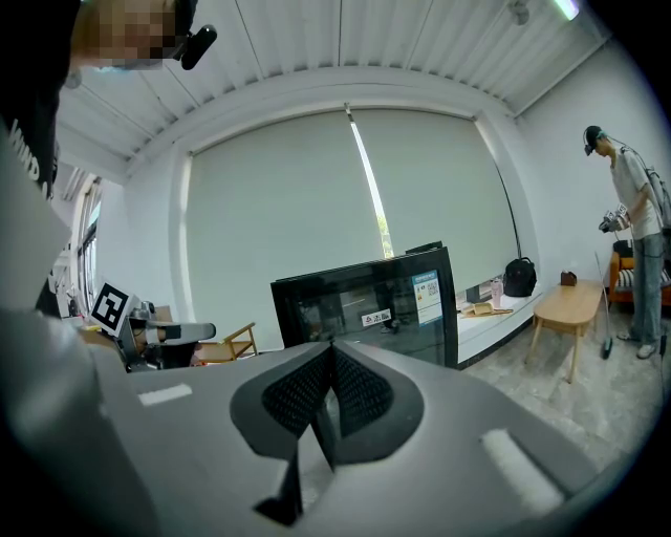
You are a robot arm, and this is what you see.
**Question:** How far does the camera sit from the spot at (232, 232)? (in feet) Roughly is fine.
**Answer:** 4 feet

**Question:** What's the length of the vector from the spot at (232, 232) to the spot at (330, 128)? (in feet) Roughly is fine.
**Answer:** 4 feet

**Question:** I need the actual distance from the spot at (316, 282) to the spot at (328, 170), not the on-screen one. (in feet) Roughly is fine.
**Answer:** 4 feet

